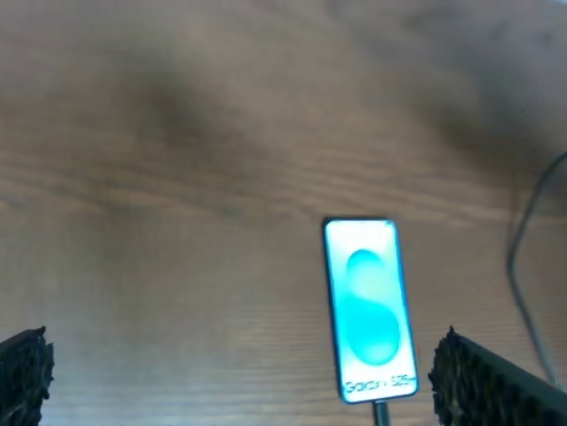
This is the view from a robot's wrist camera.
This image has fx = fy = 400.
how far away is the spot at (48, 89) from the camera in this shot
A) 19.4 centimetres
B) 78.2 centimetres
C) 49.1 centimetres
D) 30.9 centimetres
D) 30.9 centimetres
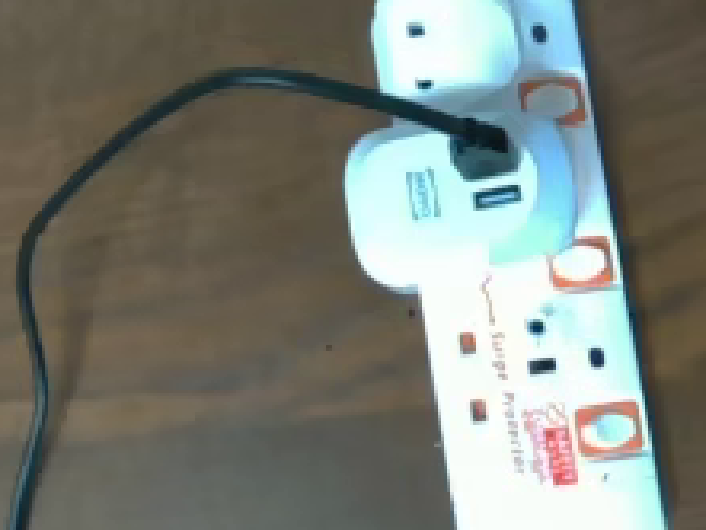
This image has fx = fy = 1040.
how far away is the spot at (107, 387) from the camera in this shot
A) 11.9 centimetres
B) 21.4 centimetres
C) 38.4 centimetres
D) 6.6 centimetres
C) 38.4 centimetres
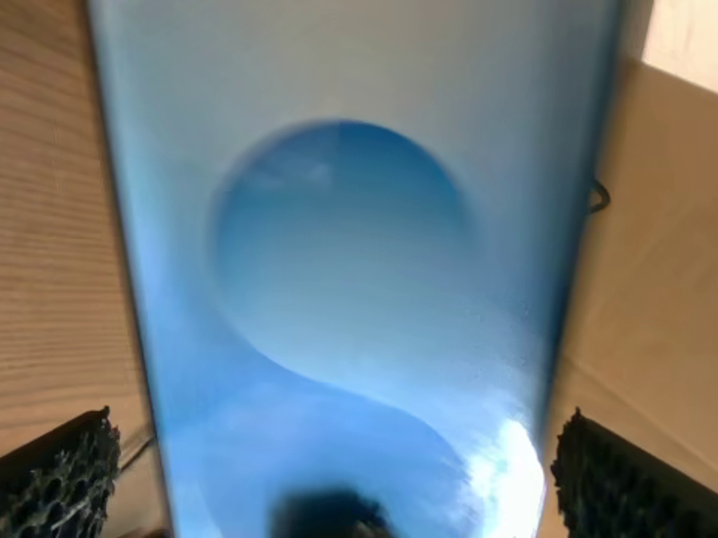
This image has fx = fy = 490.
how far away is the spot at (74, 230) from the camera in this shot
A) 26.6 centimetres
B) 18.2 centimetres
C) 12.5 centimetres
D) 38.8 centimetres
B) 18.2 centimetres
